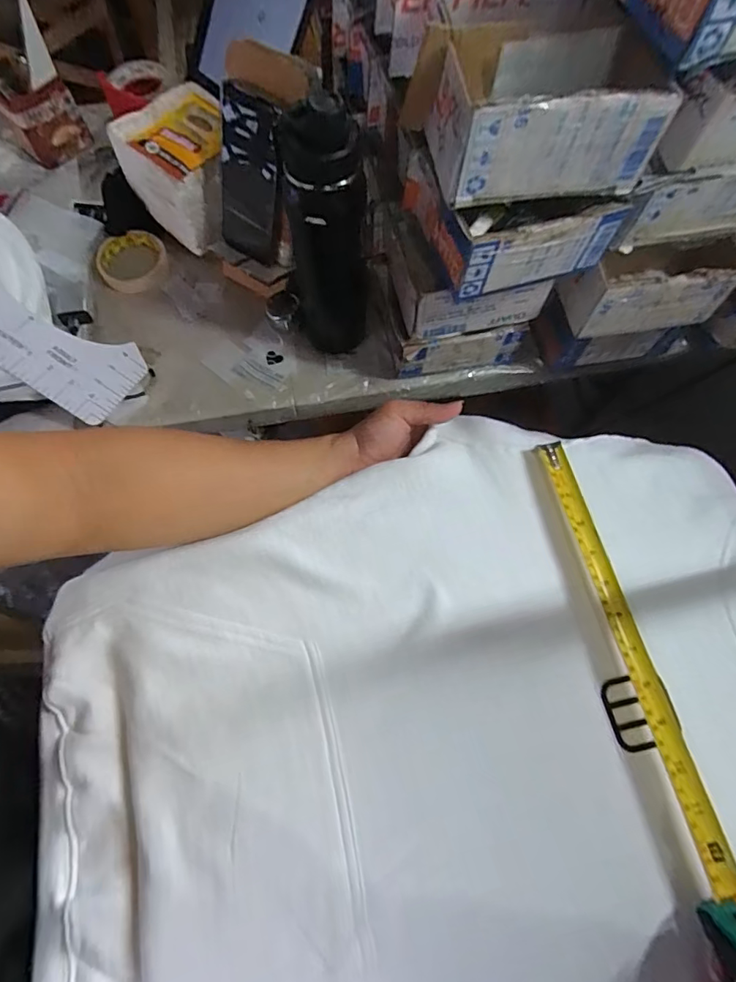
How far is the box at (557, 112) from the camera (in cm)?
37.8
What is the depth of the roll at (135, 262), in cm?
66.6
